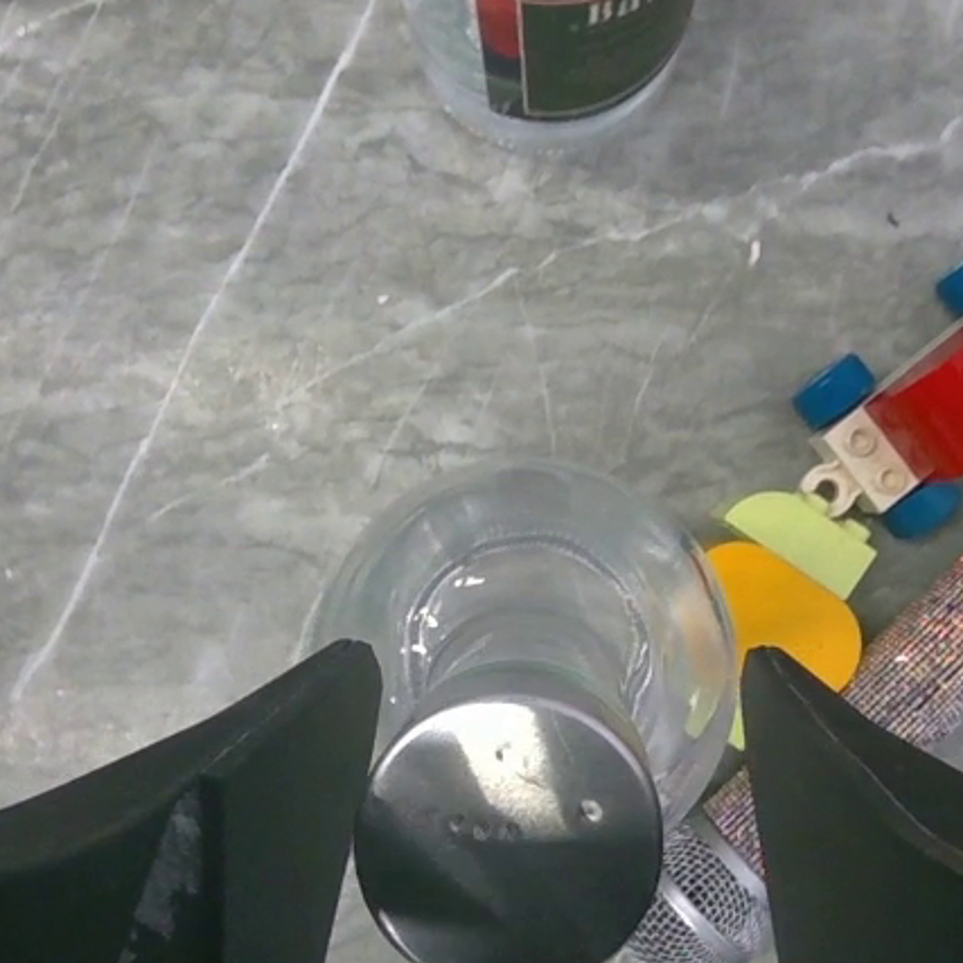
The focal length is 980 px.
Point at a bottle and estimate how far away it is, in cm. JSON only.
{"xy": [549, 68], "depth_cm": 26.5}
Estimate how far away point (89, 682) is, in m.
0.333
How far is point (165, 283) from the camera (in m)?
0.330
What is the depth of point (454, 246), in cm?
33.5
